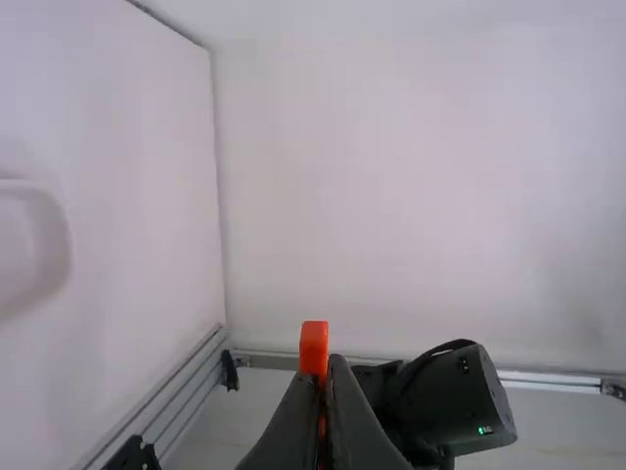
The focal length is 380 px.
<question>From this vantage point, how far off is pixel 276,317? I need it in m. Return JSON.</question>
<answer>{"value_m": 1.011}</answer>
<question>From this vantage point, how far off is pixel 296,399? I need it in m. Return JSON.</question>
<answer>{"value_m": 0.071}</answer>
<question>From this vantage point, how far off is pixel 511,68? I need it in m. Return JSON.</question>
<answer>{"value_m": 0.821}</answer>
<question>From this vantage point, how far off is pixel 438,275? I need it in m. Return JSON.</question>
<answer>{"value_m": 0.927}</answer>
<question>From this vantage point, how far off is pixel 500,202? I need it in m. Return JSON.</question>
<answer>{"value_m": 0.874}</answer>
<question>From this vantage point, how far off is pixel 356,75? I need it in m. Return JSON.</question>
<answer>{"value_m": 0.876}</answer>
